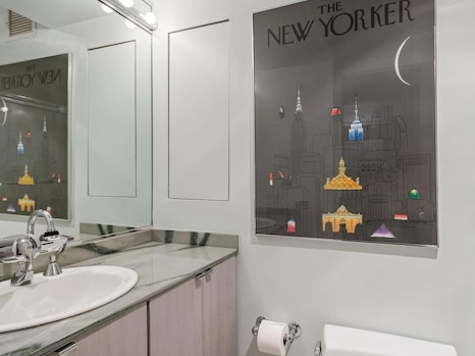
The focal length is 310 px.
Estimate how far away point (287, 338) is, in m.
1.450
